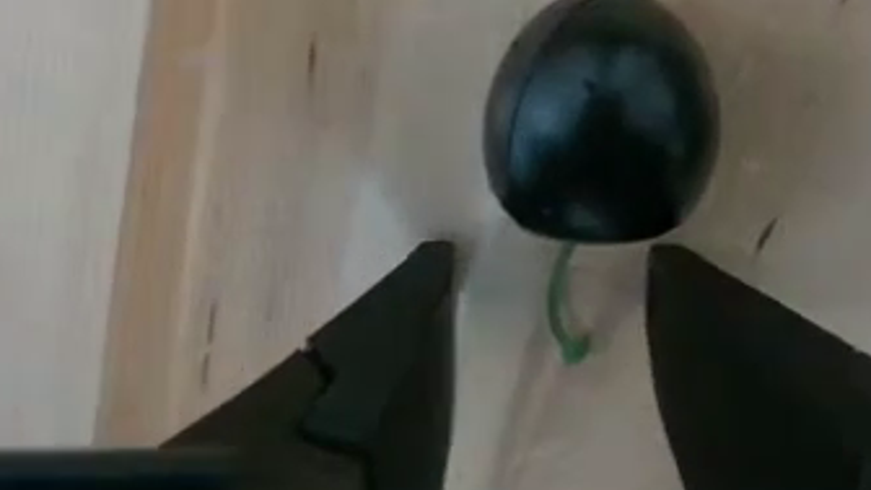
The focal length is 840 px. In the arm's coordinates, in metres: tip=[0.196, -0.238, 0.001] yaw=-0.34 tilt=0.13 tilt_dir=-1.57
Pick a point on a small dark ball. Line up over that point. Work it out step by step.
Small dark ball: pixel (600, 136)
Spot straight below the gripper: (544, 232)
Error right in the picture ≈ 0.002 m
Error up in the picture ≈ 0.027 m
Picture right, in the arm's axes = (cos(yaw), sin(yaw)) = (cos(-0.34), sin(-0.34)) = (0.943, -0.333)
Picture up, in the arm's axes = (-sin(yaw), cos(yaw)) = (0.333, 0.943)
Move = error right × picture right + error up × picture up = 0.002 × (0.943, -0.333) + 0.027 × (0.333, 0.943) = (0.011, 0.025) m
Target = tip + move = (0.196, -0.238) + (0.011, 0.025) = (0.207, -0.213) m
Distance to move = √(0.011² + 0.025²) = 0.027 m
Lined up to begin with (within 0.02 m)? 0.027 ≥ 0.02, so no
